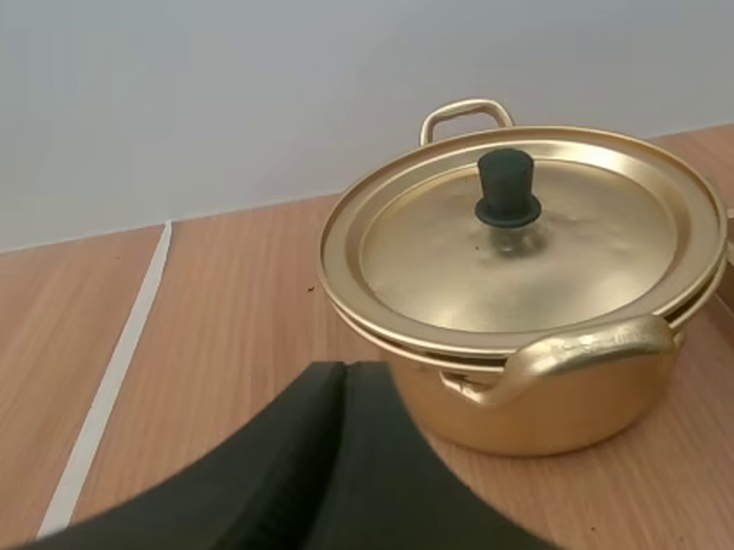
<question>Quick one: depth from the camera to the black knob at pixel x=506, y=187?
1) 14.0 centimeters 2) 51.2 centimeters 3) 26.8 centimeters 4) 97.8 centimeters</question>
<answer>3)</answer>
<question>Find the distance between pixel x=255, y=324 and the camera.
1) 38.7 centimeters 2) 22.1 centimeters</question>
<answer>1)</answer>
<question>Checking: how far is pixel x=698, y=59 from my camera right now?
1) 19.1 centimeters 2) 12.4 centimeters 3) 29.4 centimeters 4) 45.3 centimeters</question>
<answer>4)</answer>
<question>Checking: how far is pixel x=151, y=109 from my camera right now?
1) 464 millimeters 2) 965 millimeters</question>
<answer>1)</answer>
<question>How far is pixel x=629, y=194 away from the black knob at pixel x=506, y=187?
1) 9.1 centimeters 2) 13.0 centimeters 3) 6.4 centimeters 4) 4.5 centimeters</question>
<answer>3)</answer>
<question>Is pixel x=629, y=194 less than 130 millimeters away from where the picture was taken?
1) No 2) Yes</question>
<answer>1)</answer>
